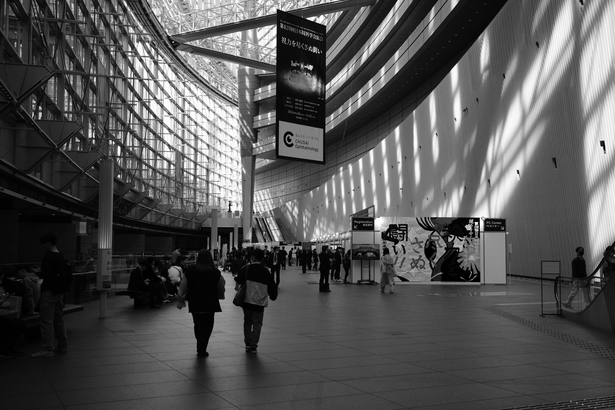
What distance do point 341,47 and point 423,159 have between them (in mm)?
21357

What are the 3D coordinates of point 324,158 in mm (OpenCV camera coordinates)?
(562, -1543, 19031)

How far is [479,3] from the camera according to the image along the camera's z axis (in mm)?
28984

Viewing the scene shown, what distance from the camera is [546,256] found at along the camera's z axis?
71.2ft

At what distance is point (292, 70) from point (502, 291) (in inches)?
395

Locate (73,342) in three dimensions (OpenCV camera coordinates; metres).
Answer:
(-3.38, 1.99, 8.27)

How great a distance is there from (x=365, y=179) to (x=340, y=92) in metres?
11.4

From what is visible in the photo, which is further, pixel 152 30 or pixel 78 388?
pixel 152 30

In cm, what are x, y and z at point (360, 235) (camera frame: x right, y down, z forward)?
(219, 127, 2356)

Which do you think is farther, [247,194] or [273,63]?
[247,194]

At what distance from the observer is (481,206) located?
90.6 feet

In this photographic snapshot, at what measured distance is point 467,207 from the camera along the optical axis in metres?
29.0

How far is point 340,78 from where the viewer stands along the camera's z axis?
53469 millimetres

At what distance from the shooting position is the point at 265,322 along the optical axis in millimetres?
10719

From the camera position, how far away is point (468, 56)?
1133 inches

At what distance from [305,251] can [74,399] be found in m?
31.4

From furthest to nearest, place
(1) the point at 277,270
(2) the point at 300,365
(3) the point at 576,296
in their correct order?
1. (1) the point at 277,270
2. (3) the point at 576,296
3. (2) the point at 300,365

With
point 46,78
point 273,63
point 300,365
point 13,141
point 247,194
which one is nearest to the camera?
point 300,365

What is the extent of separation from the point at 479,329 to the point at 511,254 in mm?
16985

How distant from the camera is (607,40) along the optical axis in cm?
1700

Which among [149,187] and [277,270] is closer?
[277,270]

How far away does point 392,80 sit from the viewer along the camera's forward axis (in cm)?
4084

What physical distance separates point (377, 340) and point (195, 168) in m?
55.6
